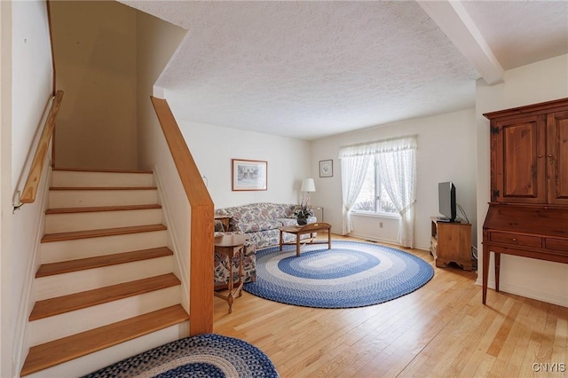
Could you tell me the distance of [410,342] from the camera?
6.15ft

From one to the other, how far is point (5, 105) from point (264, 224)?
3.92 m

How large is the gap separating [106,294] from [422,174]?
4809 mm

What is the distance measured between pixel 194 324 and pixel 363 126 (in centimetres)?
465

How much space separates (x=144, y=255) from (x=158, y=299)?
1.22 ft

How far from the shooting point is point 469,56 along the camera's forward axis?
2156mm

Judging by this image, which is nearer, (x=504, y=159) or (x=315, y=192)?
(x=504, y=159)

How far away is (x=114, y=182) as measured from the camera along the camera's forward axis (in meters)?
2.55

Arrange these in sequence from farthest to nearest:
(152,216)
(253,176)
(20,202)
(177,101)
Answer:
(253,176) → (177,101) → (152,216) → (20,202)

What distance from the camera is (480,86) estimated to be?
9.27 ft

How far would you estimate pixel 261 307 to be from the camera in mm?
2432

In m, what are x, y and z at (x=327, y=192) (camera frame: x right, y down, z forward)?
(1.11, 0.10, 6.20)

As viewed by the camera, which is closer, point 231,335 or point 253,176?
point 231,335

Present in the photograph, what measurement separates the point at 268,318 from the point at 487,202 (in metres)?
2.70

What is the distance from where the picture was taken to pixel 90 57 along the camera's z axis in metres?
3.47

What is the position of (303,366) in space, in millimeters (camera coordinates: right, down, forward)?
(126, 1179, 1625)

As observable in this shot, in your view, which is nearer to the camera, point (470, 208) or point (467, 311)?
point (467, 311)

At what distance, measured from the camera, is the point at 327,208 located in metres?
6.21

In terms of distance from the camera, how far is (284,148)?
6094mm

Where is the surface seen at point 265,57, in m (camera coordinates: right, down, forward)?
(-0.17, -1.25, 2.32)

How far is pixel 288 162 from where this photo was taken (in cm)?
620

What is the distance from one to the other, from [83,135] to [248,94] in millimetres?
2416

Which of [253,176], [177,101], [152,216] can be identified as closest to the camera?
[152,216]
